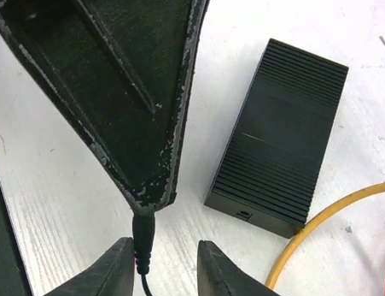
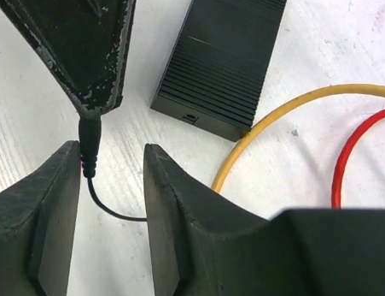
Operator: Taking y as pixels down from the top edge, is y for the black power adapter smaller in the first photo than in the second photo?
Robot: No.
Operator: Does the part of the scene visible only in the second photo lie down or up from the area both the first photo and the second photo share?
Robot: Down.
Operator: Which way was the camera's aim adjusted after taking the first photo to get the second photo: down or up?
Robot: Down.
